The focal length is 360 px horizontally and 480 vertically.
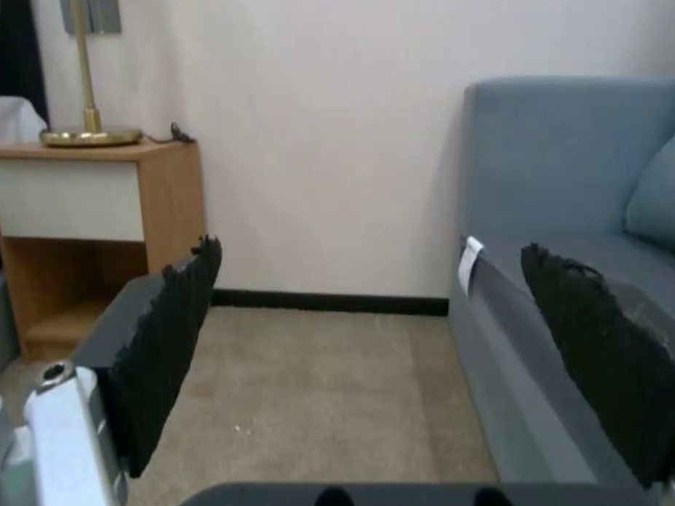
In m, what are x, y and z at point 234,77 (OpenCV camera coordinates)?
(-0.320, -0.412, 1.104)

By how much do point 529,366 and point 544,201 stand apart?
1.741ft

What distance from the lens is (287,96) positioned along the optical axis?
1103mm

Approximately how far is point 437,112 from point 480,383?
2.019ft

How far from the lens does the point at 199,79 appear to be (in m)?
1.11

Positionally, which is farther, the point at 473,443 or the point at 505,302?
the point at 473,443

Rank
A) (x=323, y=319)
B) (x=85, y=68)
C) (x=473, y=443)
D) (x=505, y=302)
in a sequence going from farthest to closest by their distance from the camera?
(x=323, y=319) > (x=85, y=68) > (x=473, y=443) > (x=505, y=302)

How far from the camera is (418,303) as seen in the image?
1207 mm

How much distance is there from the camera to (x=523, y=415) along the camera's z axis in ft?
1.79

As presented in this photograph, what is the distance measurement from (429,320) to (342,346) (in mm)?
325

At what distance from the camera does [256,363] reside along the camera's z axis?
992mm

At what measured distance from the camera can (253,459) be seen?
727 millimetres

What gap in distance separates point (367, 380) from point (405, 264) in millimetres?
368

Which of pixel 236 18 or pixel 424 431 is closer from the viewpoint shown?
pixel 424 431

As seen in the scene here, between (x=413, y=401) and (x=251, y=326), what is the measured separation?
55.2 cm

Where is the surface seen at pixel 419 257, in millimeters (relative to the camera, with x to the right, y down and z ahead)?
(273, 11, 1177)

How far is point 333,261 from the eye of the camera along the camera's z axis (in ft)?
3.94

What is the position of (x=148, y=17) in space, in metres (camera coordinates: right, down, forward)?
(-0.583, -0.545, 1.089)

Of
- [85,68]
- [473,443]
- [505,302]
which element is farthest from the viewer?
[85,68]

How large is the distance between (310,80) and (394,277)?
54.7 centimetres

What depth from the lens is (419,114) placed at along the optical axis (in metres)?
1.08

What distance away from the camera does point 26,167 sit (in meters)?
0.85
